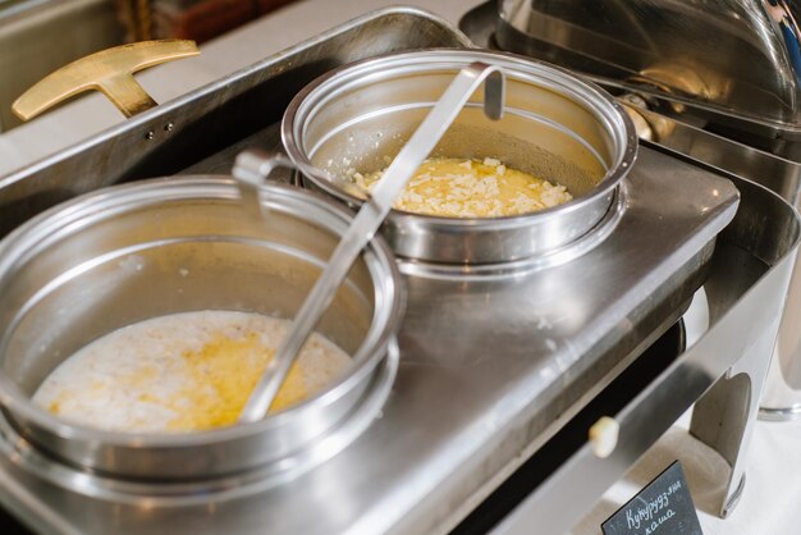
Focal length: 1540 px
Can you estimate how long the gold metal handle near (104, 77) is, in cm? Round it. 13 cm
In the real world, how wide is the metal ladle near (364, 219), in cm? Round it. 9 cm
Which has the lower depth value, the metal pot rim near (456, 62) or the metal ladle near (364, 219)? the metal ladle
real length of the metal pot rim near (456, 62), in cm? Round it. 24 cm
The gold metal handle near (104, 77) is how far from the metal ladle near (364, 219), in cm? Round it. 25 cm
Along its longest axis, how long is the round metal pot near (520, 140), in cm? Round it. 24 cm
